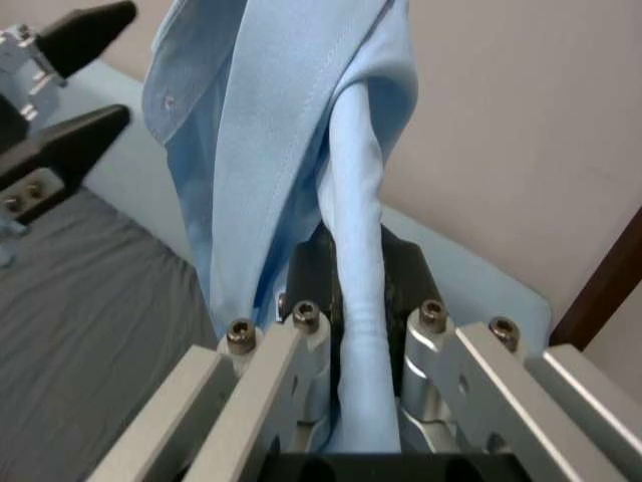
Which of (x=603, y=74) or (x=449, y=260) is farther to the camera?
(x=449, y=260)

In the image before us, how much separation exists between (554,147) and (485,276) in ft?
0.751

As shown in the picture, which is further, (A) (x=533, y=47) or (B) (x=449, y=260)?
(B) (x=449, y=260)

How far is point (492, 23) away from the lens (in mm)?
535

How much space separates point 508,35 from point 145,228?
3.168 ft

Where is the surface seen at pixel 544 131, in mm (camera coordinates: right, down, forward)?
(389, -145, 559)

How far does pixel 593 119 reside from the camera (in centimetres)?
52.1

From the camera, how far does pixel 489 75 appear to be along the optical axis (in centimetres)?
56.7

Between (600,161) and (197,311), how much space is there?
0.865 metres

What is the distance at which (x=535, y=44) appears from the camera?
519 millimetres

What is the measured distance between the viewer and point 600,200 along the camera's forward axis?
1.830 ft

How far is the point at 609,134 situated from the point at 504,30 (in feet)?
0.681

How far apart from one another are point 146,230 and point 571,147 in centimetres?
103.8

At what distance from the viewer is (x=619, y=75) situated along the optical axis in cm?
48.6

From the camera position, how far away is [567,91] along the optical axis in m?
0.523

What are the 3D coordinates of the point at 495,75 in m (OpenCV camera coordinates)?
(0.306, -0.218, 0.563)

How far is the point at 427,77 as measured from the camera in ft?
2.024

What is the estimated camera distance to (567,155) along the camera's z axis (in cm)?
55.6

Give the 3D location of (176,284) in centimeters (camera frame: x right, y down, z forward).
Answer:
(-38.4, 8.4, 87.4)

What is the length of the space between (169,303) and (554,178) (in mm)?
873
